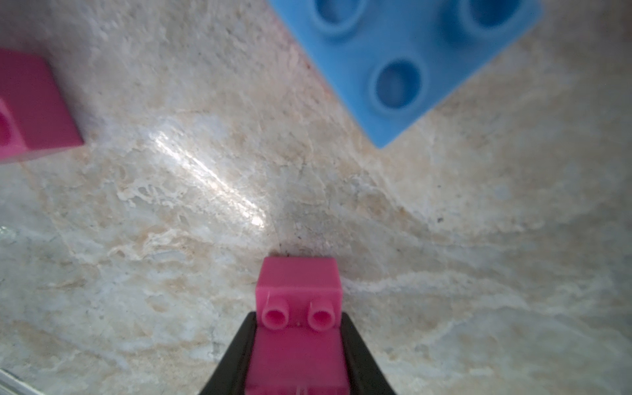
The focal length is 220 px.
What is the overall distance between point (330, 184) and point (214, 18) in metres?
0.067

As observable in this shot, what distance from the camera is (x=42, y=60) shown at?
8.3 cm

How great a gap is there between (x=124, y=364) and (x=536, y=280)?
214 millimetres

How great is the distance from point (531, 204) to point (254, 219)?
4.23 inches

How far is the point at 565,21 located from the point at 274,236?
0.383 ft

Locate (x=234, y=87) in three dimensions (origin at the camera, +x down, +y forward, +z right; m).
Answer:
(-0.038, 0.081, -0.025)

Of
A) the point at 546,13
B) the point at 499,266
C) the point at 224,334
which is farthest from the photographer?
the point at 224,334

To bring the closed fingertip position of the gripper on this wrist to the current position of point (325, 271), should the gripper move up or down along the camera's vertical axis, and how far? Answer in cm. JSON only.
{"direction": "up", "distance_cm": 2.4}

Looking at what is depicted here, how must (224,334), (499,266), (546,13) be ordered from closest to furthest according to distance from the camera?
1. (546,13)
2. (499,266)
3. (224,334)

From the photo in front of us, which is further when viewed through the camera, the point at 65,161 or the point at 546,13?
the point at 65,161

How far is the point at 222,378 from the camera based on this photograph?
0.204ft

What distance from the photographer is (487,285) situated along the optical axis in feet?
0.309

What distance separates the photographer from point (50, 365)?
13.8cm

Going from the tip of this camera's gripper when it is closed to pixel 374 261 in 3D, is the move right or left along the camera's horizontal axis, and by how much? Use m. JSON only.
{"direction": "right", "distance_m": 0.030}

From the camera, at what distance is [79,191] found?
9.9 centimetres

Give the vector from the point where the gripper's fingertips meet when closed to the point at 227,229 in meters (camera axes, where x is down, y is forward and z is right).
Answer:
(-0.038, 0.003, -0.034)

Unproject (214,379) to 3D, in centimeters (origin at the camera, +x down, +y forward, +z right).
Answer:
(4.7, 6.2, -2.4)

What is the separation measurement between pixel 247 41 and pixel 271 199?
5.3cm

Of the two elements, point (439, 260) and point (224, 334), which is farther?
point (224, 334)

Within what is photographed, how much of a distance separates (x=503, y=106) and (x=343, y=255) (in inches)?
2.98

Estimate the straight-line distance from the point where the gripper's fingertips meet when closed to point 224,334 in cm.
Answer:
4.9

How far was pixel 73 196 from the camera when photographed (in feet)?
0.329

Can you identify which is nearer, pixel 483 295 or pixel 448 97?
pixel 448 97

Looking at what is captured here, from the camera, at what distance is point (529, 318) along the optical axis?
0.318ft

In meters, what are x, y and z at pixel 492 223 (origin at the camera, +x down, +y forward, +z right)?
(0.009, 0.086, 0.075)

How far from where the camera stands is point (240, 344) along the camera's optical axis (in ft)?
0.243

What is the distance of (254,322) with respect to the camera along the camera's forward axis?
8.5cm
